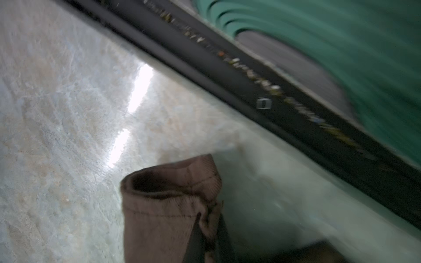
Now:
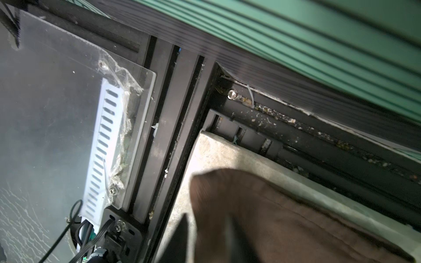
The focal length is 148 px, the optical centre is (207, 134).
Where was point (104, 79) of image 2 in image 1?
out of view
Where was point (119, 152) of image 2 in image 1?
out of view
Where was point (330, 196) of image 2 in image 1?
[99, 31]
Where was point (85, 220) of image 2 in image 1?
out of view
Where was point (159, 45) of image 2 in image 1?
out of view
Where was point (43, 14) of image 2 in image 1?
out of view
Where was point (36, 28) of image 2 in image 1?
out of view
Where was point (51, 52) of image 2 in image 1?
out of view
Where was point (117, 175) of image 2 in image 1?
out of view
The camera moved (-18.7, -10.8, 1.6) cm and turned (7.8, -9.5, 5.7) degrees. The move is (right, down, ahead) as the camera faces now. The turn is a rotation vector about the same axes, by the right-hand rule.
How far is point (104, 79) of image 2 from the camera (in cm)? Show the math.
Match in image 1: out of view, so can't triangulate
Estimated depth ~ 18.3 cm
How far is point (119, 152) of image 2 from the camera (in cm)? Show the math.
Match in image 1: out of view, so can't triangulate
Estimated depth ~ 19.4 cm
